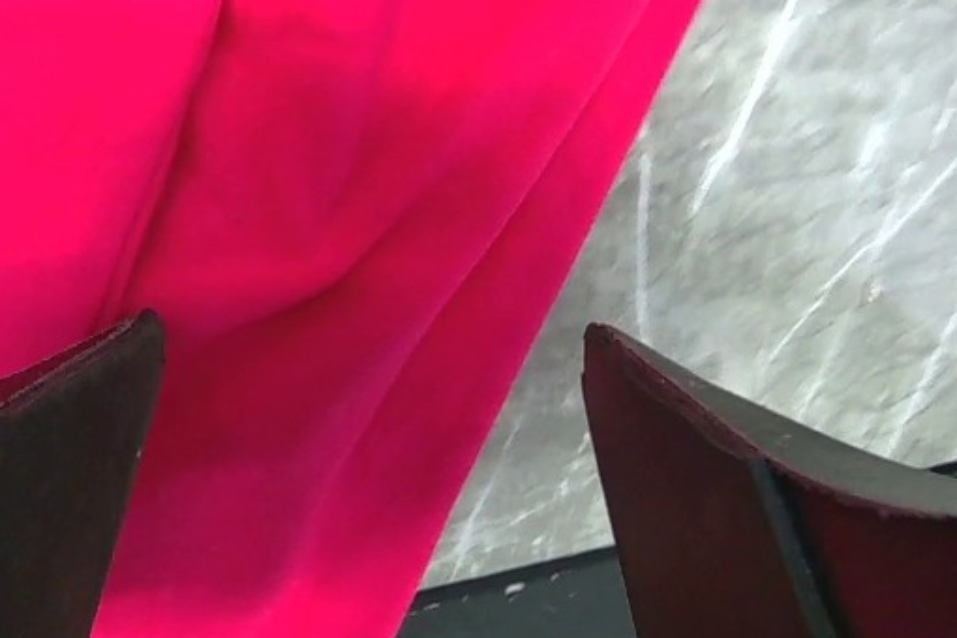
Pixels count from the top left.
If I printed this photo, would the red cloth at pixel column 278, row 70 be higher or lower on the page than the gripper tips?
Higher

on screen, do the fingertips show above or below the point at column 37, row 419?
Above

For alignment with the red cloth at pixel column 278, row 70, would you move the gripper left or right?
Left

